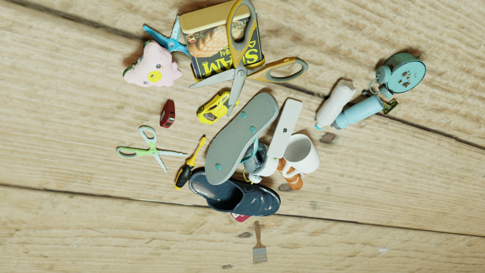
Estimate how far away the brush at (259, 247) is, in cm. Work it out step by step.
Opposite edges: (257, 221), (260, 262)
Actual size across the view: about 13.5 cm
Apparent size = sqrt((260 - 257)^2 + (262 - 221)^2) = 41 px
Focal length: about 350 px
Depth = focal length * actual size / apparent size = 350 * 13.5 / 41 = 115.2 cm
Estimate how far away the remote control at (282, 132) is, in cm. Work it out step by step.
Opposite edges: (295, 99), (274, 158)
Actual size across the view: about 14.7 cm
Apparent size = sqrt((295 - 274)^2 + (158 - 99)^2) = 63 px
Depth = focal length * actual size / apparent size = 350 * 14.7 / 63 = 81.7 cm
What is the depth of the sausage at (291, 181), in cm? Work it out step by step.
Opposite edges: (279, 159), (300, 188)
Actual size across the view: about 10.1 cm
Apparent size = sqrt((300 - 279)^2 + (188 - 159)^2) = 36 px
Depth = focal length * actual size / apparent size = 350 * 10.1 / 36 = 98.2 cm
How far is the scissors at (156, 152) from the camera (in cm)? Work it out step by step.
Opposite edges: (116, 148), (188, 156)
Actual size across the view: about 17.4 cm
Apparent size = sqrt((188 - 116)^2 + (156 - 148)^2) = 72 px
Depth = focal length * actual size / apparent size = 350 * 17.4 / 72 = 84.6 cm
